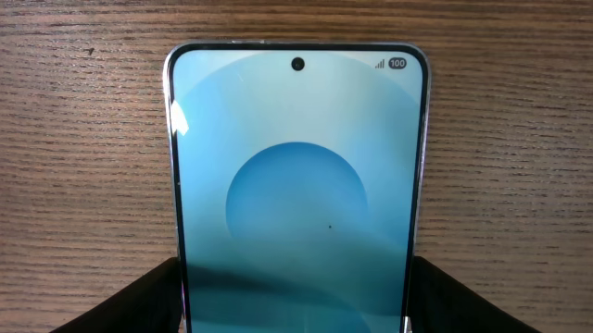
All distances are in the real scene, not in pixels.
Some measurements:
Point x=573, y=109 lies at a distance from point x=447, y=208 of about 0.048 meters.
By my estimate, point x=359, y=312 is 0.089 meters from the camera.
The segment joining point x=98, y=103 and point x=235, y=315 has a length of 0.075 meters.
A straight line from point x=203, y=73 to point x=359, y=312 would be 0.079 meters long.
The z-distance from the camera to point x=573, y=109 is 0.091 meters.
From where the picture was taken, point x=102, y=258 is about 0.097 meters away.
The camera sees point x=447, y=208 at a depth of 0.096 meters.
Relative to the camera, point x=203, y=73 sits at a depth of 0.072 meters.
